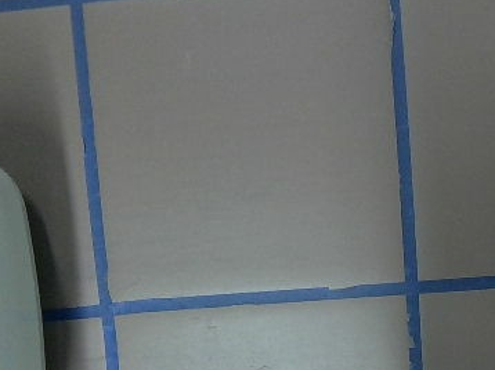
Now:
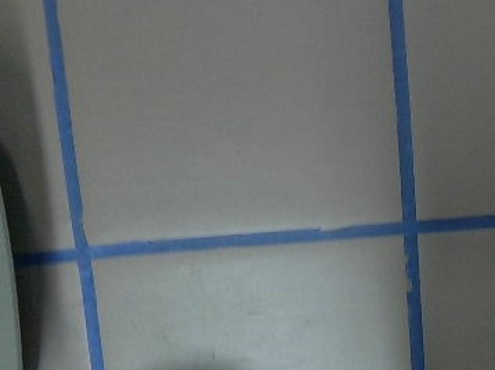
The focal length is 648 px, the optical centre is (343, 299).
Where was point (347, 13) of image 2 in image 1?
[354, 94]
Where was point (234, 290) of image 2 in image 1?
[247, 346]
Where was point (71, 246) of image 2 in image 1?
[95, 302]
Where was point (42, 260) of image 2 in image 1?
[68, 315]
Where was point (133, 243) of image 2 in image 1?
[153, 302]
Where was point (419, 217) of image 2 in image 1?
[420, 278]
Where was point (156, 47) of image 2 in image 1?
[180, 124]
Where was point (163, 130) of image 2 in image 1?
[185, 198]
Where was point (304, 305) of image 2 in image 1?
[313, 361]
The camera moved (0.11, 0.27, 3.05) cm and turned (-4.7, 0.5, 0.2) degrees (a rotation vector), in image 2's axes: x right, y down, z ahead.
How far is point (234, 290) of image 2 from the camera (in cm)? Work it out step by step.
Same point in image 1: (247, 346)
Lens distortion: small
Without the rotation = (247, 346) rotated by (4.7, -0.5, -0.2) degrees = (242, 293)
Shift in x = 242 - 234 = 8 px, too small to triangulate
Depth by eye ≈ 47.4 cm
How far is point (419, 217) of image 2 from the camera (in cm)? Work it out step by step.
Same point in image 1: (420, 278)
Lens distortion: small
Without the rotation = (420, 278) rotated by (4.7, -0.5, -0.2) degrees = (415, 224)
Shift in y = 224 - 217 = 7 px, too small to triangulate
Depth by eye ≈ 45.7 cm
